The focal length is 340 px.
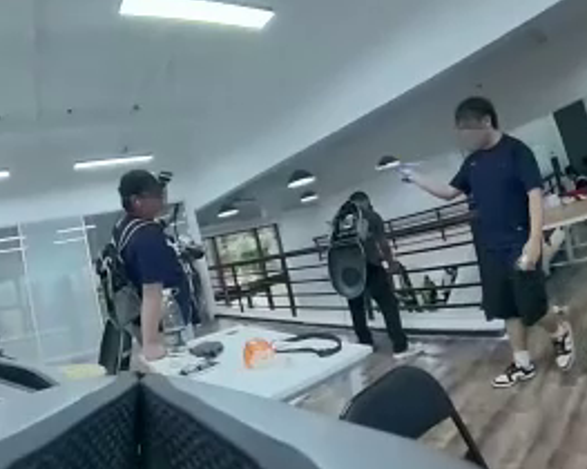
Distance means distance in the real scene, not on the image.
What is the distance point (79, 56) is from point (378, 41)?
3.140 meters

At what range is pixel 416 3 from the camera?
282.7 centimetres

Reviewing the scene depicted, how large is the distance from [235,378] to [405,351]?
226.0cm

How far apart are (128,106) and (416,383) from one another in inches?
190.58

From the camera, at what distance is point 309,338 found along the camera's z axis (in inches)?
58.38

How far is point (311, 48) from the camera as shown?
3.742 metres

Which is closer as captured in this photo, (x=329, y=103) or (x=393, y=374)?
(x=393, y=374)

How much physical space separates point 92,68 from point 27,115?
4.295 ft

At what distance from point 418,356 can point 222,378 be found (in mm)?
2283

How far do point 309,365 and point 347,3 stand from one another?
3543mm

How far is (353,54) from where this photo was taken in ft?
11.182

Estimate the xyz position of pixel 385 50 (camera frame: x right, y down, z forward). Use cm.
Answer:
(97.6, -169.6, 316.2)

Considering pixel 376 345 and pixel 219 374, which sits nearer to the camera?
pixel 219 374

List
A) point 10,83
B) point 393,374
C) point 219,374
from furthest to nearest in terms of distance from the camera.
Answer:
point 10,83, point 219,374, point 393,374

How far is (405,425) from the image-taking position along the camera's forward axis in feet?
2.805

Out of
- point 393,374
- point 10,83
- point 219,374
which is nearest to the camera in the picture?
point 393,374

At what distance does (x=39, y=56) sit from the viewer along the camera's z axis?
8.283ft

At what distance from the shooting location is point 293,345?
55.53 inches

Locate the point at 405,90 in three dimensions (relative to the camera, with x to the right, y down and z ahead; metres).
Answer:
(1.081, -1.262, 3.117)

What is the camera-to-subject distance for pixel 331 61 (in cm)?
360.2

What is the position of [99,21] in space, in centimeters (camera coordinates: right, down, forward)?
(-171.5, -213.3, 251.8)

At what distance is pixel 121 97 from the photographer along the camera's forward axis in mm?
4006
